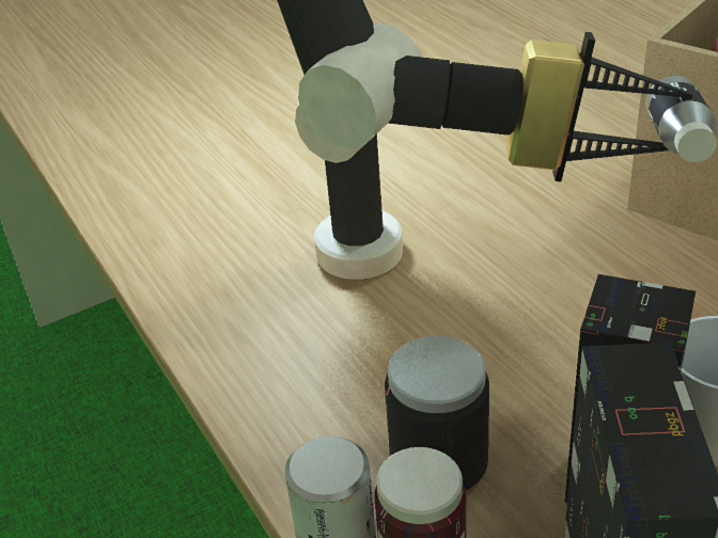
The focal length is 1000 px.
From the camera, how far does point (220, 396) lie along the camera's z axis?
1.01 m

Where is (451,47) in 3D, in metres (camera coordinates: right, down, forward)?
(0.144, -0.346, 1.574)

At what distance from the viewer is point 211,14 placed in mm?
1741

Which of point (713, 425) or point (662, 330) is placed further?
point (713, 425)

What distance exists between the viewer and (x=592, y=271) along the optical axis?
1127mm

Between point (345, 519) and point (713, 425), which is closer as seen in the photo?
point (345, 519)

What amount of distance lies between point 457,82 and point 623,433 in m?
0.33

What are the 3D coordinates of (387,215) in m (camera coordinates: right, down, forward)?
(0.033, -0.063, 1.178)

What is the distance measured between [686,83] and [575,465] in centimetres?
34.8

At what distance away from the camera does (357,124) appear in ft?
2.72

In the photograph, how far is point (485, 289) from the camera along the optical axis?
1.11m

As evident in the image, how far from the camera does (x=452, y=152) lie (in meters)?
1.34

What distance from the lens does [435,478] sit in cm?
75.5

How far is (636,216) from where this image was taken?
1.20m

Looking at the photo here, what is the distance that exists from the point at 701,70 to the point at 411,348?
0.45 m

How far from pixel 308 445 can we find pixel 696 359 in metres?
0.37

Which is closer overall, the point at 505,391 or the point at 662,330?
the point at 662,330
